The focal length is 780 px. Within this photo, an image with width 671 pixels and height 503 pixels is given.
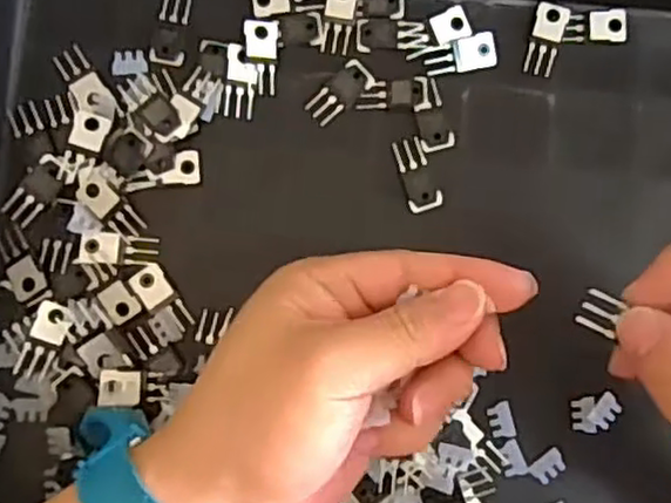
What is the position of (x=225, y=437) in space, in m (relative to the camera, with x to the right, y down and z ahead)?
(-0.034, 0.058, 0.245)

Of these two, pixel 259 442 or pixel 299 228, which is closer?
pixel 259 442

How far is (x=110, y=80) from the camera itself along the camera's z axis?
37.6 cm

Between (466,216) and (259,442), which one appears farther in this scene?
(466,216)

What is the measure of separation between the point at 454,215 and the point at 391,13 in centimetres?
10.2

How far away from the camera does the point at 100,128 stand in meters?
0.371

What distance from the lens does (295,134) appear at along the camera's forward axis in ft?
1.232

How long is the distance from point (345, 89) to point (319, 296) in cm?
14.3

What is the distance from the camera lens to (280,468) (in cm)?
24.1

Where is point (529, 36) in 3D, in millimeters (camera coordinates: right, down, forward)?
(94, -104, 372)

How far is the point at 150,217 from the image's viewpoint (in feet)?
1.207

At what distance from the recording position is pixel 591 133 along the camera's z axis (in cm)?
36.6

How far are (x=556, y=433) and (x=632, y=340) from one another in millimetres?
115

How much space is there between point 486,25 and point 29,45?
0.217m

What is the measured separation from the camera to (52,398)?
14.16 inches

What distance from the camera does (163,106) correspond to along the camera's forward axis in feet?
1.213

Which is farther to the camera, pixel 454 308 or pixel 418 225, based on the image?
pixel 418 225

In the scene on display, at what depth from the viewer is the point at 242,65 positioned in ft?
1.222

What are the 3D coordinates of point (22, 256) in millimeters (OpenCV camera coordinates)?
(-141, 2, 365)

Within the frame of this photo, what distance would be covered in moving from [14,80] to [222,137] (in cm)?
10.1

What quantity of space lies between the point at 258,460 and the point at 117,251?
0.161m
